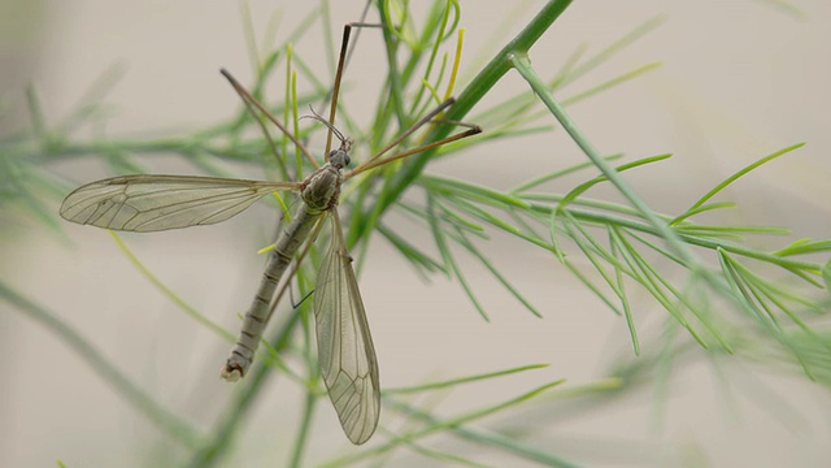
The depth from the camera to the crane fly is 4.3 in.
